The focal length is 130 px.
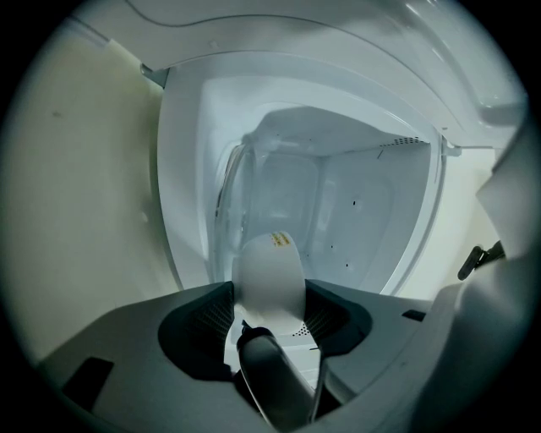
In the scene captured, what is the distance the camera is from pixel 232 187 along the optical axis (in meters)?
0.120

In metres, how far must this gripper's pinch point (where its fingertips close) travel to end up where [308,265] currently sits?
0.247

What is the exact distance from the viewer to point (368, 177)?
0.146 meters

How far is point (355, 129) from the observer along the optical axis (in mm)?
113

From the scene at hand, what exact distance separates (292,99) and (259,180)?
0.241 m

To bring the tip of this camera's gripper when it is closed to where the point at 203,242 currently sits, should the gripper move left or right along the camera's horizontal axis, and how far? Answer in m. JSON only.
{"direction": "left", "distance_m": 0.053}

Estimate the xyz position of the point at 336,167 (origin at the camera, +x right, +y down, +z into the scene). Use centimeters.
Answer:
(13.6, -10.1, 23.5)

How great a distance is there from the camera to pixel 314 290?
0.227 feet

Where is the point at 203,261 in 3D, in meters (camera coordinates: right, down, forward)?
(-0.048, 0.033, 0.084)

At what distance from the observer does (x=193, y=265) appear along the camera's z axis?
8.4 cm

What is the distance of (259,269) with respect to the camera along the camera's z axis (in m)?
0.081

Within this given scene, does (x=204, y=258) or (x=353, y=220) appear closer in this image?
(x=204, y=258)

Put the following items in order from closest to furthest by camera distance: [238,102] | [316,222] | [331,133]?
[238,102] → [331,133] → [316,222]

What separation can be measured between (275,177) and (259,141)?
0.325ft

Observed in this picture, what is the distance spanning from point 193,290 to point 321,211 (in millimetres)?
303

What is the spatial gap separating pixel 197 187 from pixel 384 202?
18.4 cm

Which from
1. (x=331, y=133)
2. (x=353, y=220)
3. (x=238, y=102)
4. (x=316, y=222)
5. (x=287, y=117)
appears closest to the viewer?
(x=238, y=102)

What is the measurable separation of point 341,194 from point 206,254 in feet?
0.817

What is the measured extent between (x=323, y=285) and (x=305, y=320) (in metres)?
0.034

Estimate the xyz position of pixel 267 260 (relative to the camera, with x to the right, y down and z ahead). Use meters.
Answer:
(-0.001, 0.030, 0.083)

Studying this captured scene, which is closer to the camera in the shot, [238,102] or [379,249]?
[238,102]

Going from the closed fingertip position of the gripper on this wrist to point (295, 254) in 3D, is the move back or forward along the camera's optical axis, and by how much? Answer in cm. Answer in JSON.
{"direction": "back", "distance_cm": 2.3}

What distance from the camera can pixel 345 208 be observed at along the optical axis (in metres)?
0.221

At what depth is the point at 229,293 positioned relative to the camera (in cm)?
8.1

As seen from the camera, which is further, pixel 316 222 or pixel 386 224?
pixel 316 222

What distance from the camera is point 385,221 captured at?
0.117 meters

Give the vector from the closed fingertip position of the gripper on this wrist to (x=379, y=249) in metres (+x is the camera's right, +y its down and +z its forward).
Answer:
(0.122, -0.014, 0.011)
